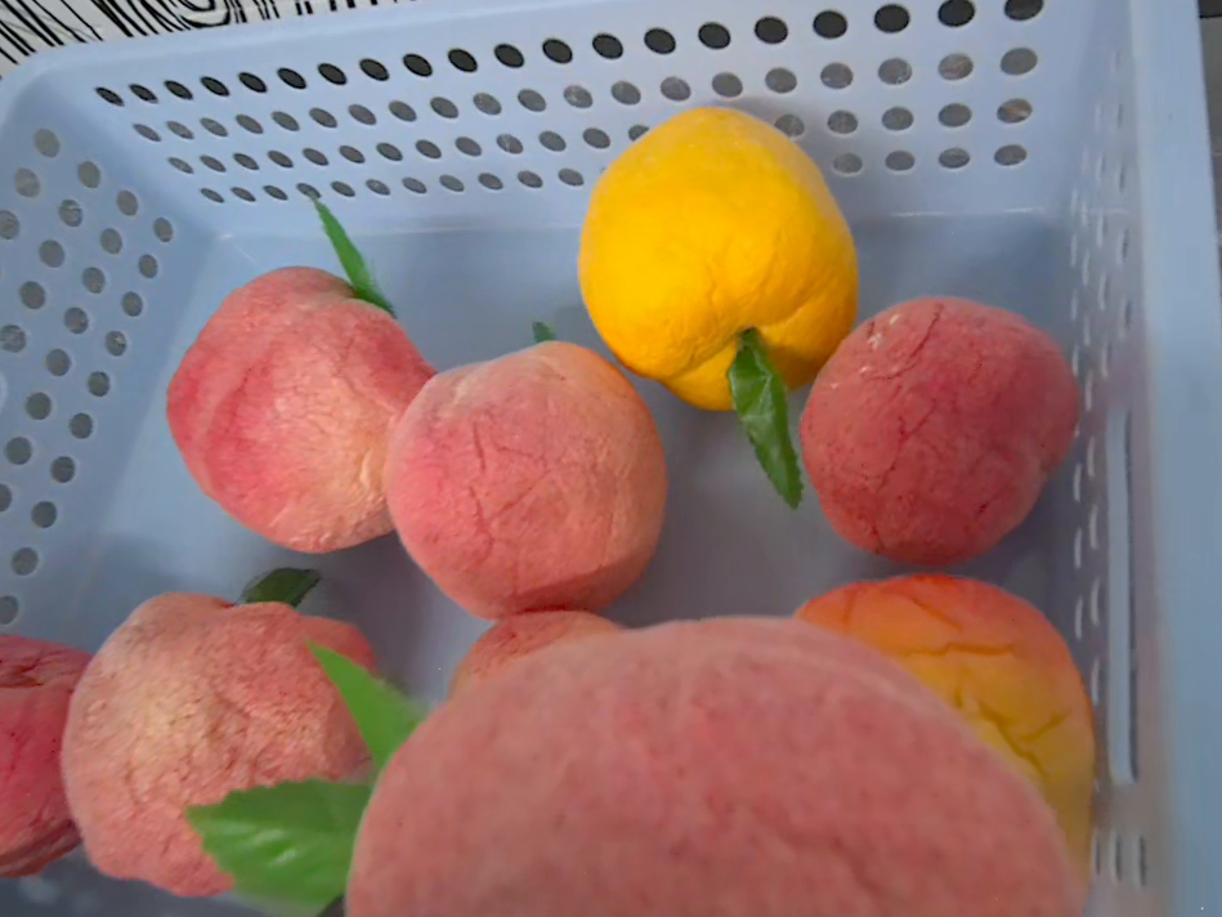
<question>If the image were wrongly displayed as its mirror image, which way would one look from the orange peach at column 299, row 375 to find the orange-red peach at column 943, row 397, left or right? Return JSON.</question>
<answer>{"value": "left"}</answer>
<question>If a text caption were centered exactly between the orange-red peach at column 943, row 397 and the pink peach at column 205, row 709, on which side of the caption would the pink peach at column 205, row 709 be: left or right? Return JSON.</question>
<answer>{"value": "left"}</answer>
